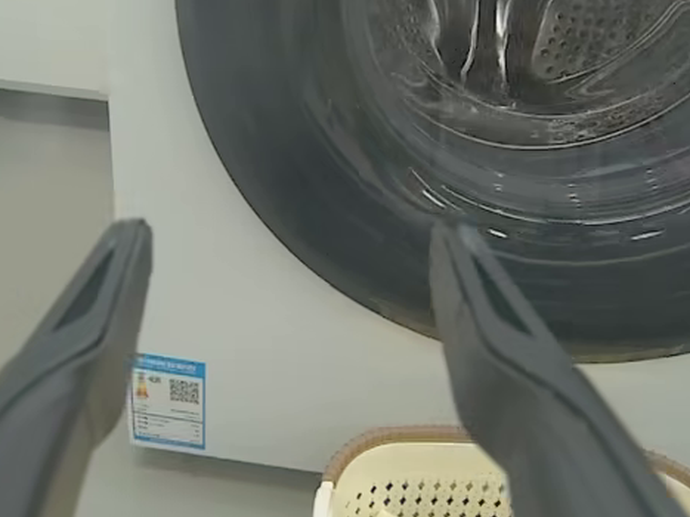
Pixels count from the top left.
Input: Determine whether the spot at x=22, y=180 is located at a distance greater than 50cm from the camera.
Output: yes
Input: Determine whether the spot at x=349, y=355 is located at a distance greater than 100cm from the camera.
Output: no
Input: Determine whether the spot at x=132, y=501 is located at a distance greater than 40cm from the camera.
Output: yes
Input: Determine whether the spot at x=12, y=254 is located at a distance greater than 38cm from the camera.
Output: yes
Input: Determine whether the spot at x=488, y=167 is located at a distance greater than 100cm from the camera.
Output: no
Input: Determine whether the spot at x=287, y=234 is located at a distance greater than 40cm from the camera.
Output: yes
